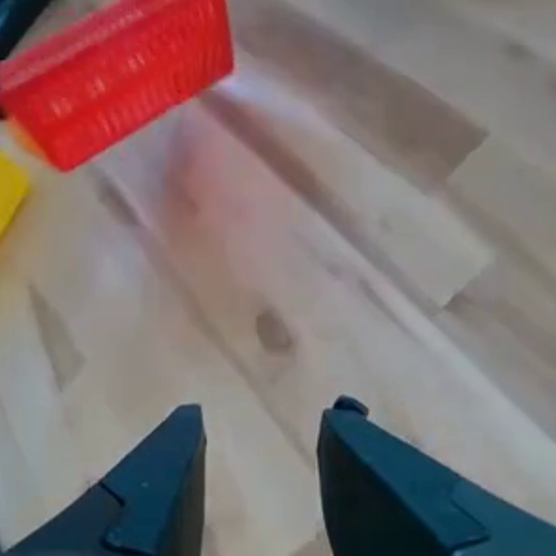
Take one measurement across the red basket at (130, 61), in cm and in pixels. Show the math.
Physical size ≈ 14.1 cm
Edges: (18, 124), (226, 15)
Size in pixels = √((226 − 18)² + (124 − 15)²) = 235 px
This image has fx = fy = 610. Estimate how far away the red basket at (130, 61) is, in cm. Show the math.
Distance from the camera = focal length × physical size / size in pixels = 610 × 14.1 / 235 = 36.6 cm
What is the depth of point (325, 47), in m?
0.384
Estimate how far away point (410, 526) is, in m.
0.069
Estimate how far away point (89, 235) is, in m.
0.465
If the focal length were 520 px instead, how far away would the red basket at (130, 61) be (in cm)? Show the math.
Distance from the camera = focal length × physical size / size in pixels = 520 × 14.1 / 235 = 31.2 cm
